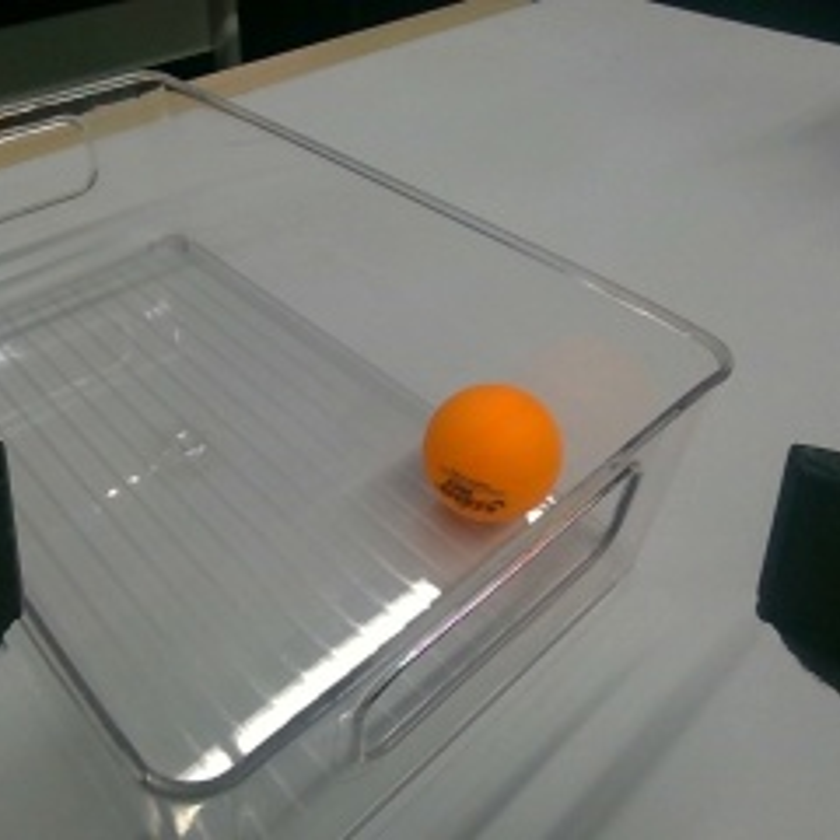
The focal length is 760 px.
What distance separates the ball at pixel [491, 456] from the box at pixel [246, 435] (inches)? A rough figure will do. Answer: 4 in.
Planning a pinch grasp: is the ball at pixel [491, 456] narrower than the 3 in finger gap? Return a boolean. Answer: True
